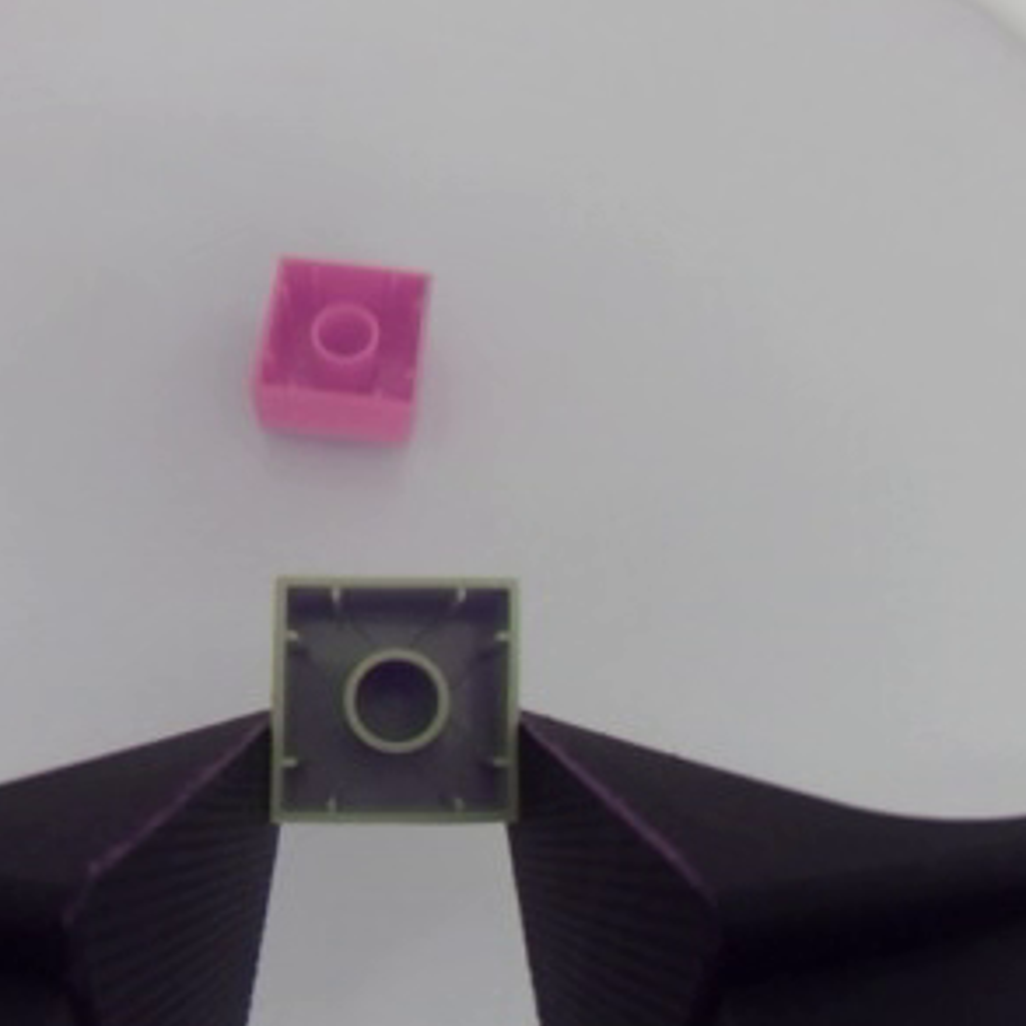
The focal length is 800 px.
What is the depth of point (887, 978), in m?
0.036
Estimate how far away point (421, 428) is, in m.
0.170
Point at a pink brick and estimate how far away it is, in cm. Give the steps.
Position in the image: (341, 351)
Opposite edges: (327, 437), (349, 267)
Span in pixels = sqrt((349 - 327)**2 + (437 - 267)**2) = 171 px
Real span ~ 3.5 cm
Depth = focal length * real span / span in pixels = 800 * 3.5 / 171 = 16.4 cm
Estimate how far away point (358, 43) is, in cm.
20.7
